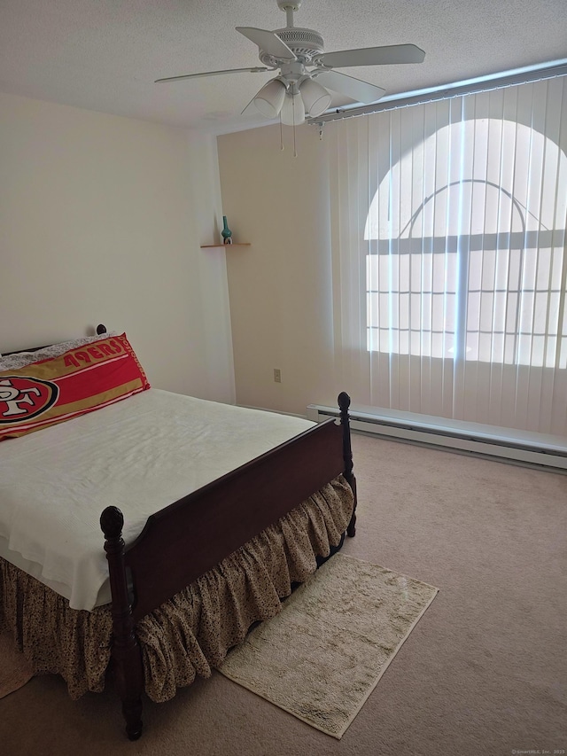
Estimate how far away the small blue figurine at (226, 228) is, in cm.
444.1
